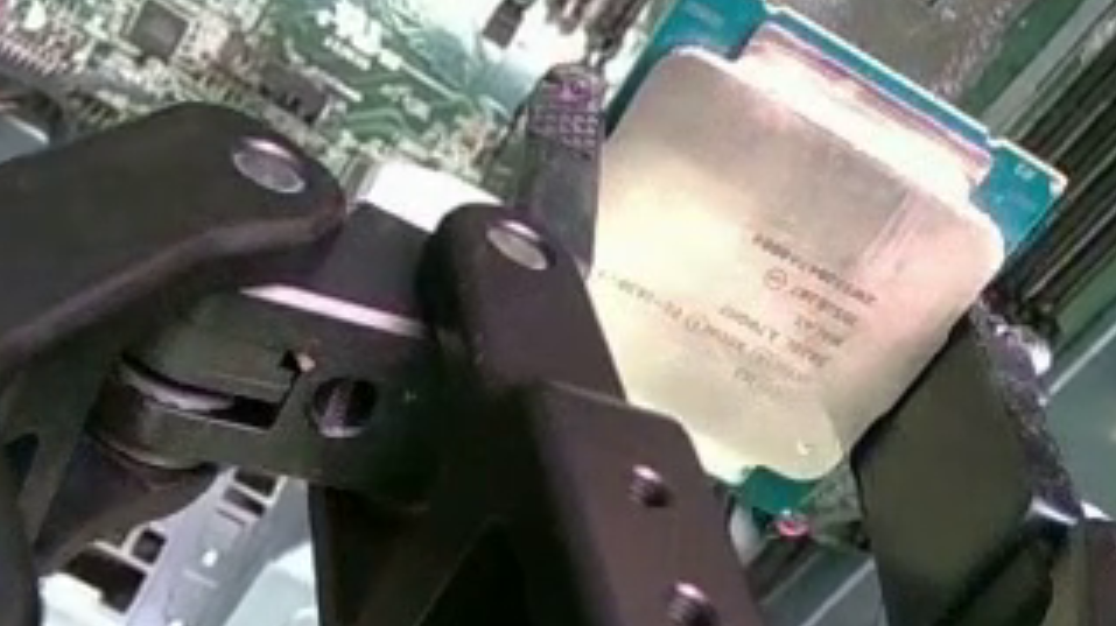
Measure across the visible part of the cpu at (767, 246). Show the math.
Real size: about 4.2 cm
Endpoints: (602, 141), (932, 352)
Size in the image = sqrt((932 - 602)^2 + (352 - 141)^2) = 392 px
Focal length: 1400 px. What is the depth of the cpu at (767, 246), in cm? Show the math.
Depth = focal length * real size / size in the image = 1400 * 4.2 / 392 = 15.0 cm
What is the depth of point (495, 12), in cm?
29.7
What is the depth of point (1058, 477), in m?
0.132
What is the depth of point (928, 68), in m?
0.305
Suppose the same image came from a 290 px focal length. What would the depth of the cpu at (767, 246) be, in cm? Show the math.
Depth = focal length * real size / size in the image = 290 * 4.2 / 392 = 3.1 cm
